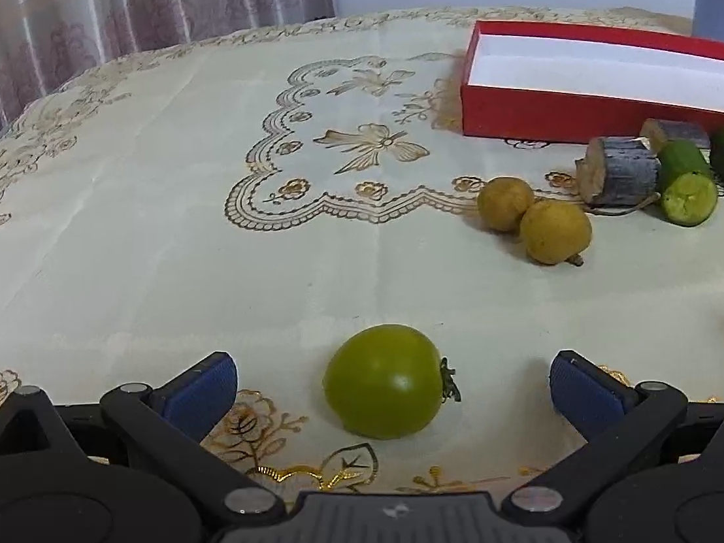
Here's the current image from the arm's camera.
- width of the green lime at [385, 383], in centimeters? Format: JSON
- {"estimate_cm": 3.5}
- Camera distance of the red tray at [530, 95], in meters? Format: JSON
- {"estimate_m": 0.271}
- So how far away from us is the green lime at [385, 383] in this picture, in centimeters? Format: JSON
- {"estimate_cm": 13.0}
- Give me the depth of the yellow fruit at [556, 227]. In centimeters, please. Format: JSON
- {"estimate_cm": 19.3}
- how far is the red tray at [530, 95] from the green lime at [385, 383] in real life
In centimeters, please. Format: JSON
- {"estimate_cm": 20.5}
